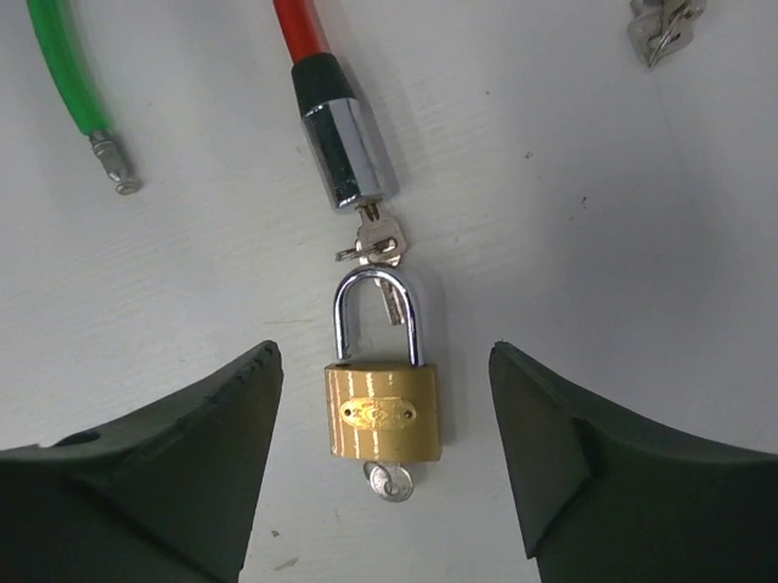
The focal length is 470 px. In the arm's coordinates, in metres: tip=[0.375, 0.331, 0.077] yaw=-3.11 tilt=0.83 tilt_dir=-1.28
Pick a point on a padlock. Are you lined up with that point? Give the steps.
Padlock: at (382, 403)
Going straight down, the gripper lands at: (418, 328)
Offset right in the picture ~ -0.012 m
Offset up in the picture ~ -0.031 m
Picture right, in the arm's axes = (cos(yaw), sin(yaw)) = (cos(-3.11), sin(-3.11)) = (-1.000, -0.032)
Picture up, in the arm's axes = (-sin(yaw), cos(yaw)) = (0.032, -1.000)
Move = offset right * picture right + offset up * picture up = -0.012 * (-1.000, -0.032) + (-0.031) * (0.032, -1.000) = (0.011, 0.031) m
New position = tip + move = (0.375, 0.331) + (0.011, 0.031) = (0.386, 0.362) m
Length of the move = sqrt(0.011**2 + 0.031**2) = 0.033 m
Lined up (within 0.02 m)? 0.033 >= 0.02, so no
